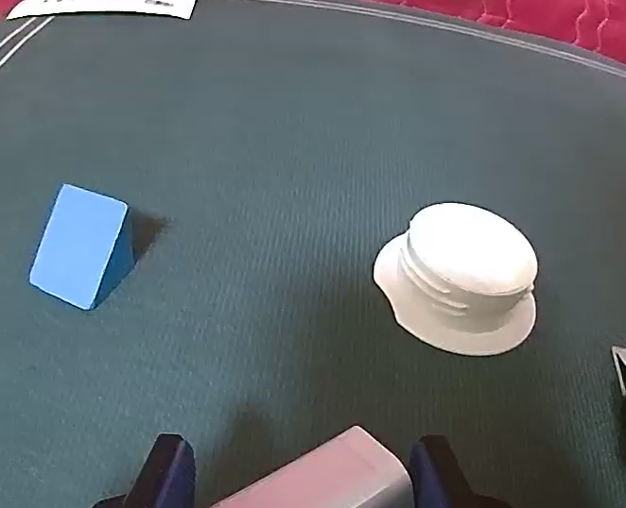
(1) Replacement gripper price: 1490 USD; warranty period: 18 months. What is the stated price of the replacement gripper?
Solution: The stated price of the replacement gripper is 1490 USD.
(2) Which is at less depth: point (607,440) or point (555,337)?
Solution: point (607,440)
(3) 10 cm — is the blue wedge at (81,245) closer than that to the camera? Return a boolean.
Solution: False
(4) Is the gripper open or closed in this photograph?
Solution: The gripper is open, as its jaws are spread apart.
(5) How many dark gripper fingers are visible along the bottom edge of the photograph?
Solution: Two gripper fingers
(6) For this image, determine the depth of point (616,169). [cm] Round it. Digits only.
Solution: 32
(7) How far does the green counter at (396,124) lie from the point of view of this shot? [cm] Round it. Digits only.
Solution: 31
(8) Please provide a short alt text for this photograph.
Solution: A blue wedge and a white round cap-like object rest on a dark green surface.
